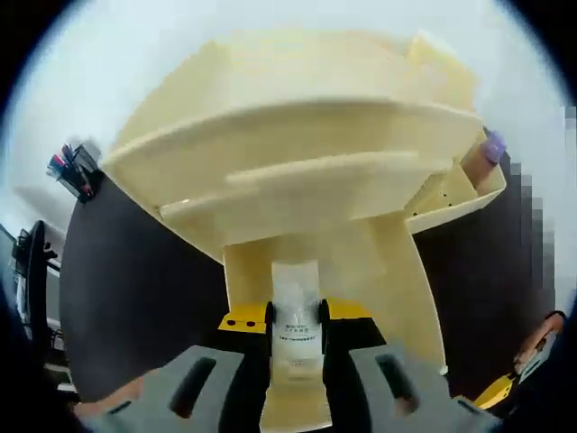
[INFO] the spot at pixel x=214, y=354 camera range: 53 mm.
[INFO] Euclidean the spot at pixel x=368, y=330–the spot at pixel x=214, y=354: 65 mm.
[INFO] closer to camera (the spot at pixel x=153, y=315 vs the spot at pixel x=286, y=269): The spot at pixel x=286, y=269.
[INFO] the spot at pixel x=361, y=369 range from camera: 44 mm.
[INFO] nearer the camera, the spot at pixel x=177, y=274 or the spot at pixel x=368, y=330: The spot at pixel x=368, y=330.
[INFO] point-to-point distance the spot at pixel x=153, y=315–the spot at pixel x=361, y=369: 275 mm.
